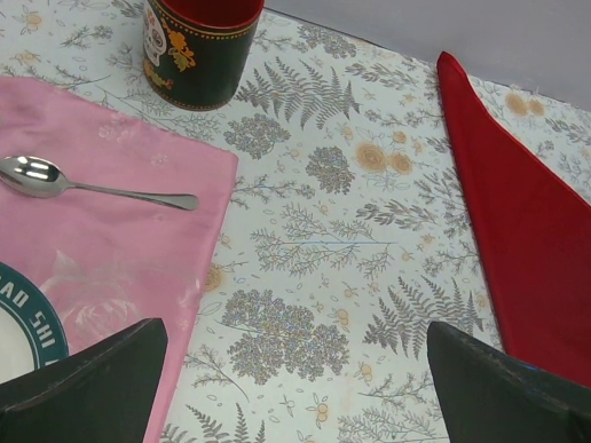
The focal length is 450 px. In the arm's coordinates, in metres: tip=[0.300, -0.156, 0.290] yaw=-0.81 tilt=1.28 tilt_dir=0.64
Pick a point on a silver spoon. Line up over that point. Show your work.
Silver spoon: pixel (29, 175)
Going straight down, the gripper lands at: (181, 406)
Error right in the image ≈ -0.149 m
Error up in the image ≈ 0.179 m
Image right, in the arm's axes = (cos(yaw), sin(yaw)) = (cos(-0.81), sin(-0.81)) = (0.689, -0.724)
Image up, in the arm's axes = (-sin(yaw), cos(yaw)) = (0.724, 0.689)
Move = error right × image right + error up × image up = -0.149 × (0.689, -0.724) + 0.179 × (0.724, 0.689) = (0.027, 0.231) m
Target = tip + move = (0.300, -0.156) + (0.027, 0.231) = (0.327, 0.075) m
Length of the move = √(0.027² + 0.231²) = 0.233 m
Lined up before the move (within 0.02 m)? 0.233 ≥ 0.02, so no
